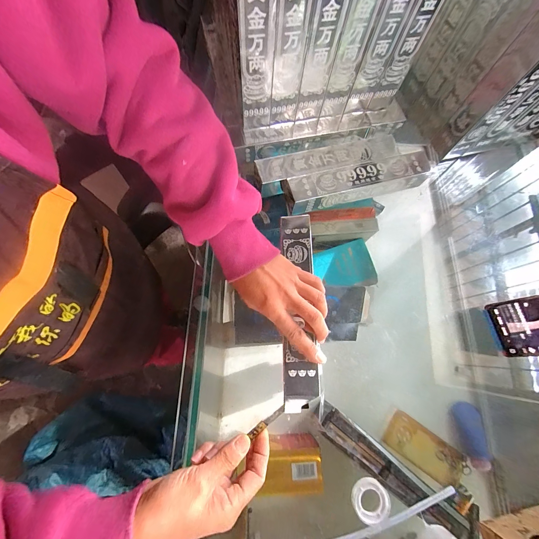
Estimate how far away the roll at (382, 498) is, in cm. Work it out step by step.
Edge pixels: (369, 476), (369, 526)
Real size ≈ 5.8 cm
Apparent size = 526 − 476 = 50 px
Focal length ≈ 260 px
Distance from the camera = focal length × real size / apparent size = 260 × 5.8 / 50 = 30.2 cm
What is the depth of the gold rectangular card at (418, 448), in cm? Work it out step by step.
Edge pixels: (387, 423), (462, 477)
Real size ≈ 18.6 cm
Apparent size = √((462 − 387)² + (477 − 423)²) = 92 px
Distance from the camera = focal length × real size / apparent size = 260 × 18.6 / 92 = 52.6 cm
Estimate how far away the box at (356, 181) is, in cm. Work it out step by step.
Edge pixels: (286, 198), (430, 166)
Real size ≈ 23.4 cm
Apparent size = √((430 − 286)² + (198 − 166)²) = 148 px
Distance from the camera = focal length × real size / apparent size = 260 × 23.4 / 148 = 41.1 cm
